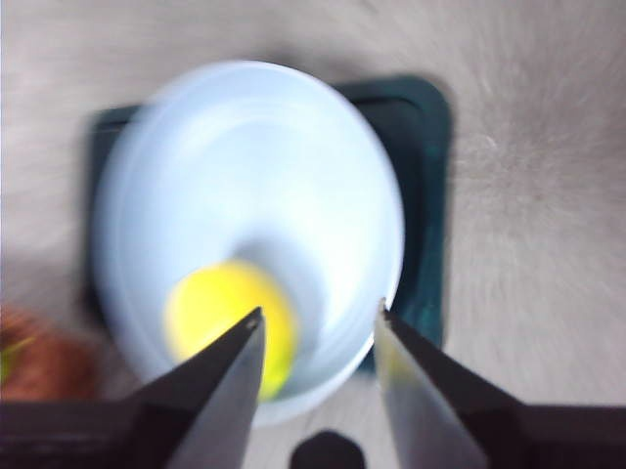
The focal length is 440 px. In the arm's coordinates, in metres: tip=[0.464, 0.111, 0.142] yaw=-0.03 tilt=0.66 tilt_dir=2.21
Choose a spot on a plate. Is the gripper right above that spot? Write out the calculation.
Plate: at (255, 166)
Going straight down, the gripper lands at: (418, 318)
Offset right in the picture ≈ -0.092 m
Offset up in the picture ≈ 0.087 m
Picture right, in the arm's axes = (cos(yaw), sin(yaw)) = (cos(-0.03), sin(-0.03)) = (1.000, -0.030)
Picture up, in the arm's axes = (-sin(yaw), cos(yaw)) = (0.030, 1.000)
Move = offset right × picture right + offset up × picture up = -0.092 × (1.000, -0.030) + 0.087 × (0.030, 1.000) = (-0.089, 0.090) m
Goal = tip + move = (0.464, 0.111) + (-0.089, 0.090) = (0.375, 0.201) m
Length of the move = √((-0.089)² + 0.090²) = 0.127 m
Lined up (within 0.02 m)? 0.127 ≥ 0.02, so no
